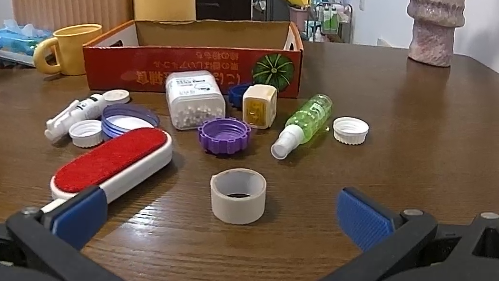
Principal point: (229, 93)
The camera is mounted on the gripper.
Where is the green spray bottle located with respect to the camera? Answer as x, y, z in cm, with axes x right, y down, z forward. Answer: 9.5, 1.3, 37.7
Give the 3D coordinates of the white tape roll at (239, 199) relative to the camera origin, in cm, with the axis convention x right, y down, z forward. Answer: 1.2, 6.9, 25.6
